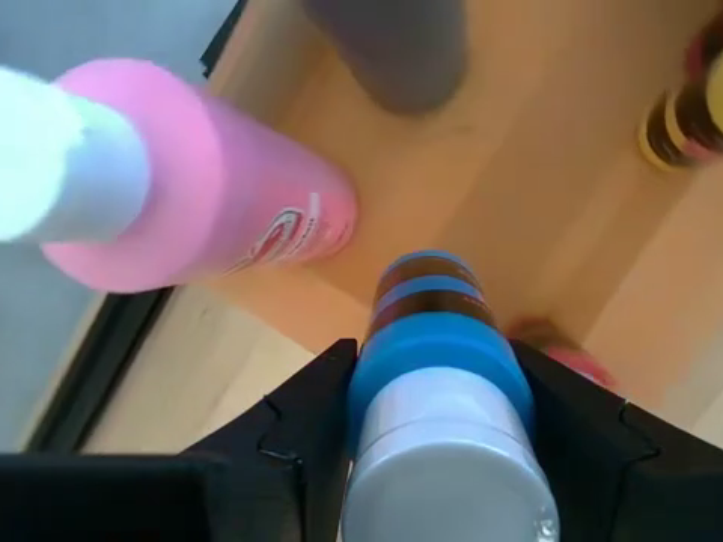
Relative to the camera, the spot at pixel (651, 426) sits at a depth of 6.5 centimetres.
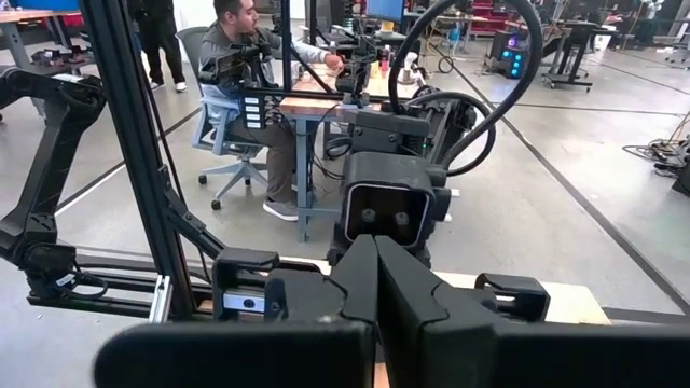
Relative to the camera, the spot at pixel (607, 21) sits at a depth of 589.9 centimetres.
